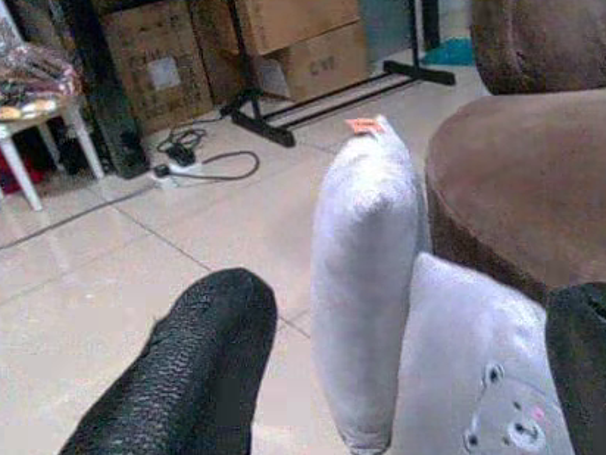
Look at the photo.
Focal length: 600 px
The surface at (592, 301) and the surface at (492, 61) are 0.809 metres apart.
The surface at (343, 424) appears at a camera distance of 0.817 metres.
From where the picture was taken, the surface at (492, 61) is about 0.824 metres away.
